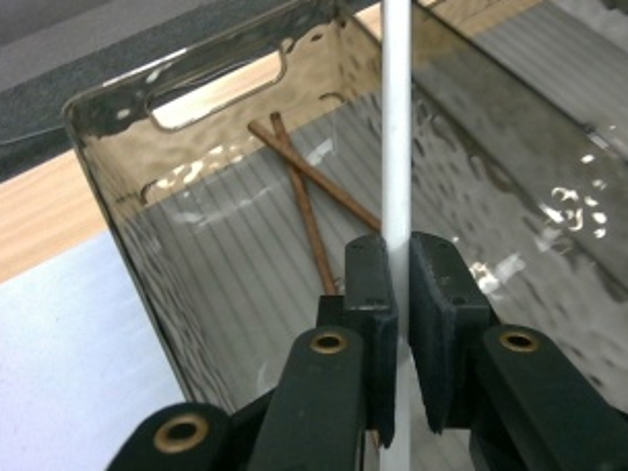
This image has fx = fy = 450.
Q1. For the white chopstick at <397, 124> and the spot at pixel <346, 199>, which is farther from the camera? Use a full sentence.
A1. Between the white chopstick at <397, 124> and the spot at pixel <346, 199>, the more distant from the lens is the spot at pixel <346, 199>.

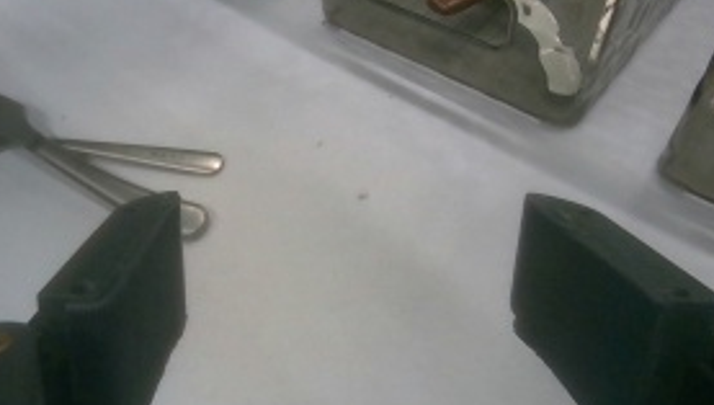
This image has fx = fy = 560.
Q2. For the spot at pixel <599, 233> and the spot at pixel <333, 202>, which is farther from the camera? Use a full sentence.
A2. Between the spot at pixel <599, 233> and the spot at pixel <333, 202>, the more distant from the lens is the spot at pixel <333, 202>.

